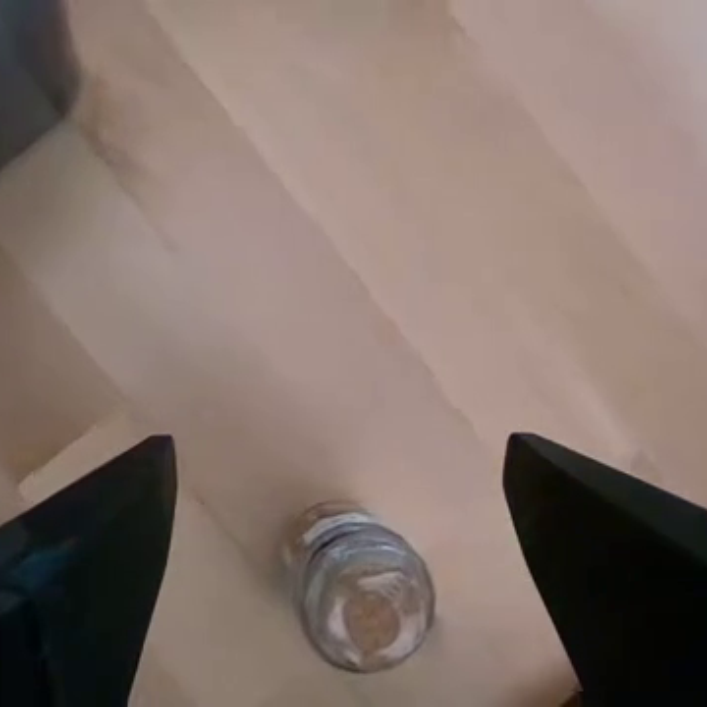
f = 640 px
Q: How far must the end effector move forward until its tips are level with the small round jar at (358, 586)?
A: approx. 1.9 in
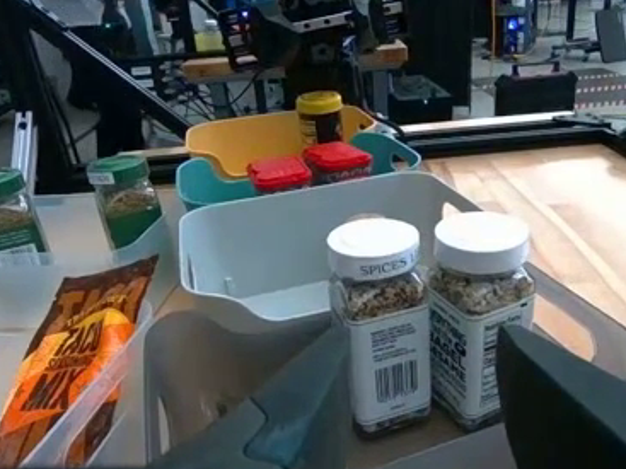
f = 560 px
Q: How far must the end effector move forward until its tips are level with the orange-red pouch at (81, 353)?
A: approx. 6.0 in
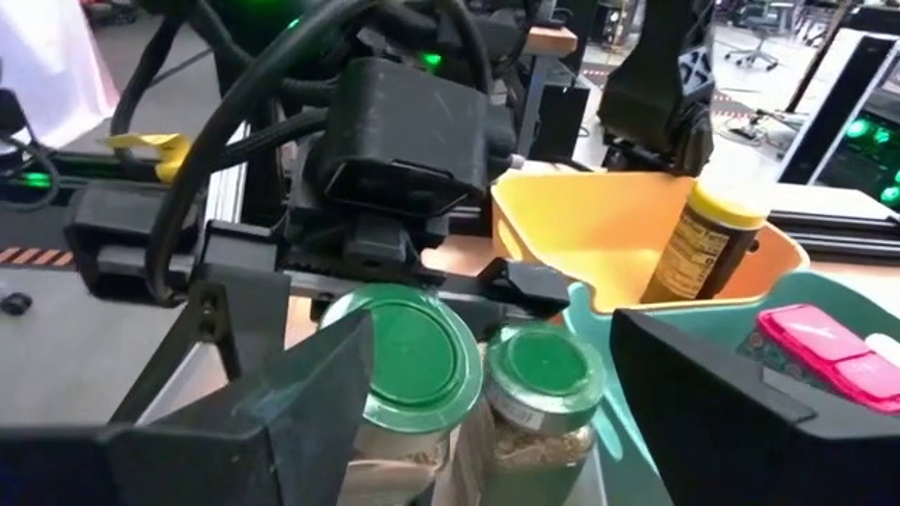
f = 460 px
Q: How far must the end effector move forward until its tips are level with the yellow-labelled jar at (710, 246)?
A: approx. 7.7 in
